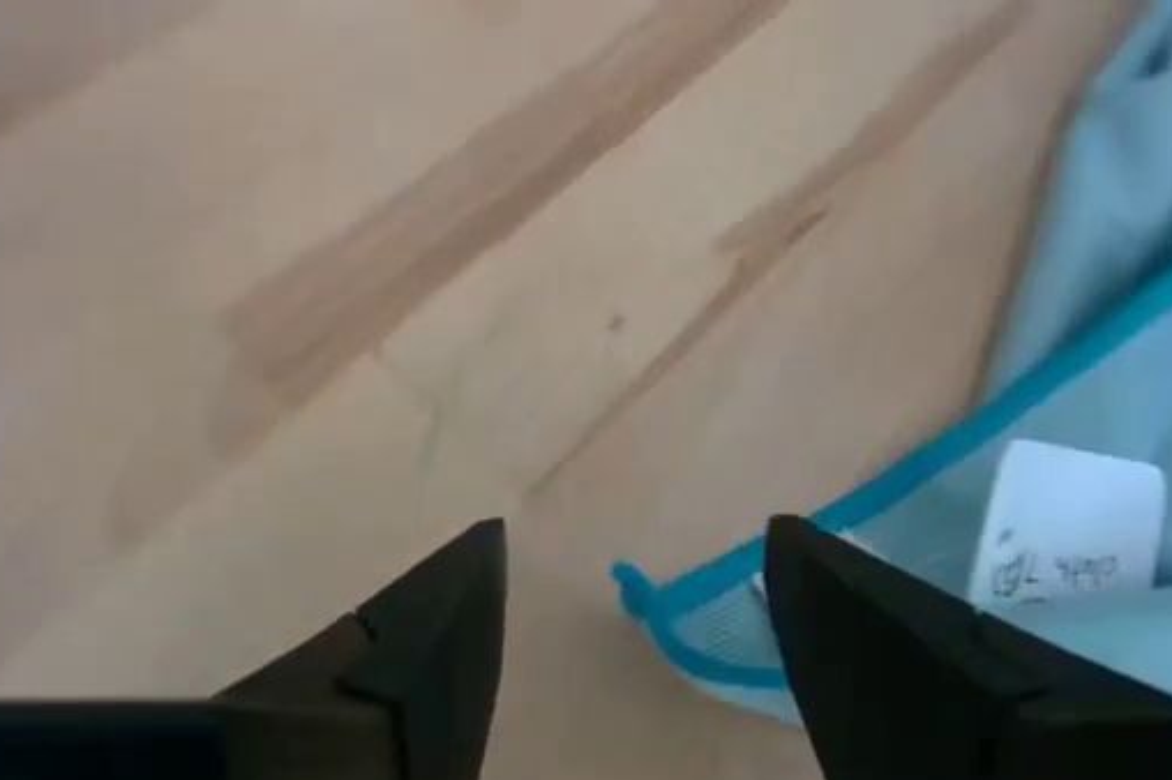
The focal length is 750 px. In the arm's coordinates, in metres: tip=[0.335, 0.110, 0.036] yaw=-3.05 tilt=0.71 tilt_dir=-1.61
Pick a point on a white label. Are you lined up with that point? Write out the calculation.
White label: pixel (1069, 536)
Going straight down, the gripper lands at: (589, 587)
Error right in the picture ≈ 0.095 m
Error up in the picture ≈ 0.009 m
Picture right, in the arm's axes = (cos(yaw), sin(yaw)) = (cos(-3.05), sin(-3.05)) = (-0.996, -0.091)
Picture up, in the arm's axes = (-sin(yaw), cos(yaw)) = (0.091, -0.996)
Move = error right × picture right + error up × picture up = 0.095 × (-0.996, -0.091) + 0.009 × (0.091, -0.996) = (-0.094, -0.018) m
Target = tip + move = (0.335, 0.110) + (-0.094, -0.018) = (0.241, 0.092) m
Distance to move = √((-0.094)² + (-0.018)²) = 0.096 m
Lined up (within 0.02 m)? 0.096 ≥ 0.02, so no
